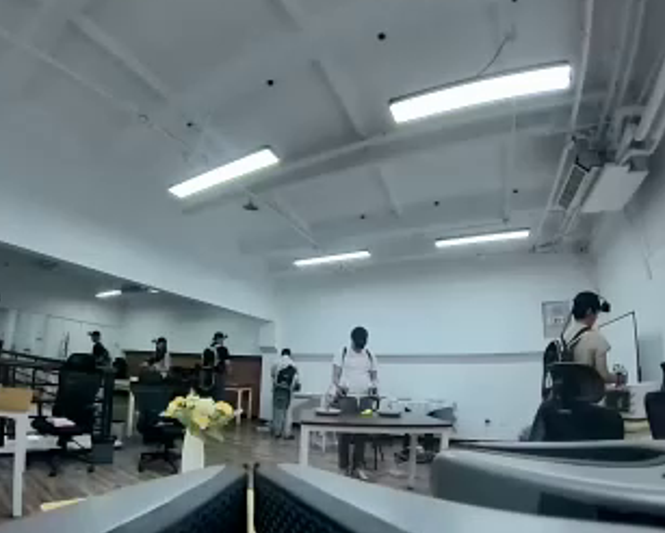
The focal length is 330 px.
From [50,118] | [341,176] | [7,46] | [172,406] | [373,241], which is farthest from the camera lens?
[373,241]

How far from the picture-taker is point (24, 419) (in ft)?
4.084

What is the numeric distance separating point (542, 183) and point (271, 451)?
5.010 m

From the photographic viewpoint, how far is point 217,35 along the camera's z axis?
7.783 feet

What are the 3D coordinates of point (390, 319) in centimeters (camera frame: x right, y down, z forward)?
(105.0, 92.1, 589.8)

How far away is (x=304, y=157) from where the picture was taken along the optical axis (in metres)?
3.805

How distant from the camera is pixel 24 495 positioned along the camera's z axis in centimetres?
128.5

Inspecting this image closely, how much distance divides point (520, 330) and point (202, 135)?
5464 mm

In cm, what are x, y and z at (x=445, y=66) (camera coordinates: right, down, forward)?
(104.1, -175.1, 277.6)

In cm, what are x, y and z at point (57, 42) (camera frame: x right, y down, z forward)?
(-218.2, -206.5, 195.9)

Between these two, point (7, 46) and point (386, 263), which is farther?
point (386, 263)

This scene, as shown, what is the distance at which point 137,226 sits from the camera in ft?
12.429

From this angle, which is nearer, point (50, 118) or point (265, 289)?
point (50, 118)

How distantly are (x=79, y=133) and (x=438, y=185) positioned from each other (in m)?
4.408

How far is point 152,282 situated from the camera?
12.837ft

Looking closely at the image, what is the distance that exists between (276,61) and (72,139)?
248.9 centimetres

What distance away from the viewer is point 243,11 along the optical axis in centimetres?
222.6

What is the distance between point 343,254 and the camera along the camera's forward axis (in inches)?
199.87

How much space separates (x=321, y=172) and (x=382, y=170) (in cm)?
73.6

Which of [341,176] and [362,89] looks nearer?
[362,89]

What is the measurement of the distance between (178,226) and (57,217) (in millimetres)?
1876

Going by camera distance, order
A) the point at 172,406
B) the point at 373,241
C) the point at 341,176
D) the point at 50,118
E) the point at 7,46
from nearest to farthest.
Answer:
the point at 172,406
the point at 7,46
the point at 50,118
the point at 341,176
the point at 373,241

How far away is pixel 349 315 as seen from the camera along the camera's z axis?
612.4cm
